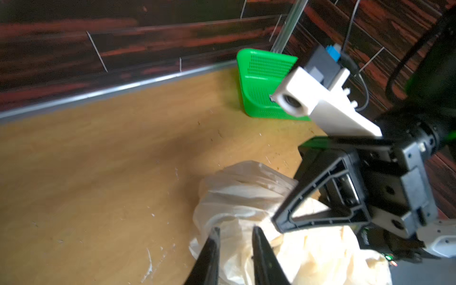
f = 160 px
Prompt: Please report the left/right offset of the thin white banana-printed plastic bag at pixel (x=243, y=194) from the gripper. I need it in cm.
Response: right: 1.0 cm

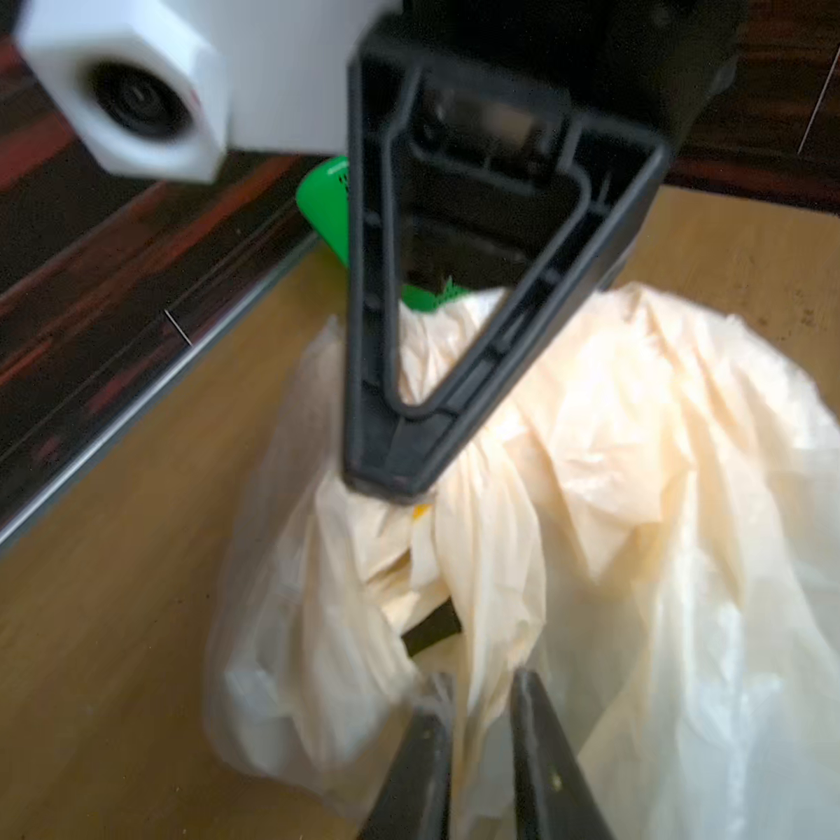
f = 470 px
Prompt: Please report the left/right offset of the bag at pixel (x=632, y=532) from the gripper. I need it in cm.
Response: right: 3.0 cm

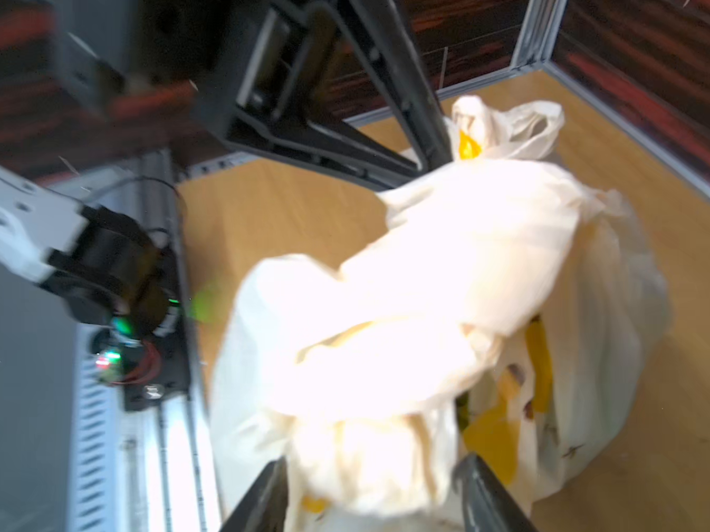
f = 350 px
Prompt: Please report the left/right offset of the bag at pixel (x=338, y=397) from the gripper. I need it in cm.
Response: left: 1.2 cm

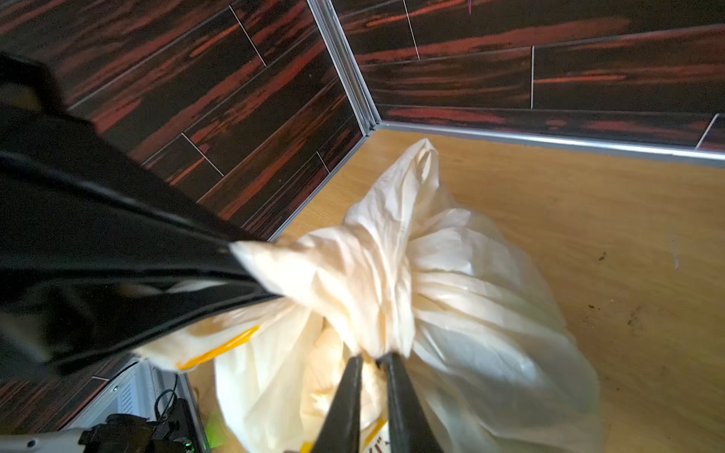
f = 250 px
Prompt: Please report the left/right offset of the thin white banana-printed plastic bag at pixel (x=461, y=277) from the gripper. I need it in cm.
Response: right: 3.9 cm

